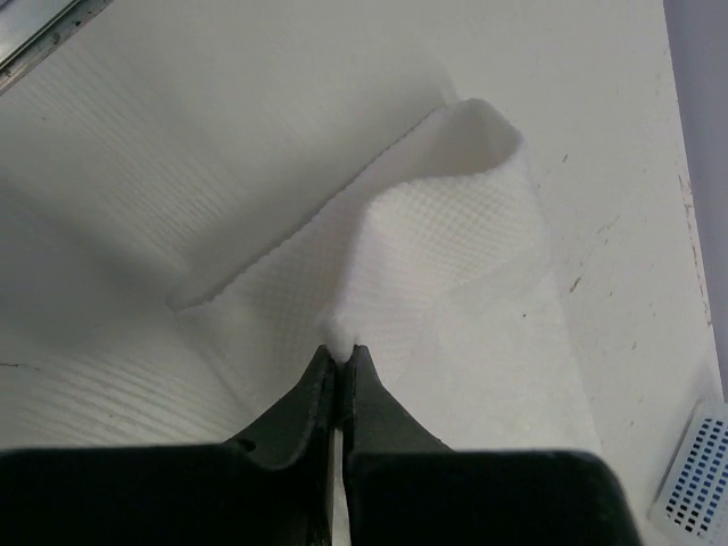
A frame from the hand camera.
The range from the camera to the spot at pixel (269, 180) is 17 cm.
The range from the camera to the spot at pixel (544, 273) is 29 cm.
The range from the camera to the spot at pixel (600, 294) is 37 cm.
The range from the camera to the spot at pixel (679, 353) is 54 cm.
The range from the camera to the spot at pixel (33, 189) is 13 cm.
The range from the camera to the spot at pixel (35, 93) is 13 cm.
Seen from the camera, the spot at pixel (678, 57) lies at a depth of 37 cm.
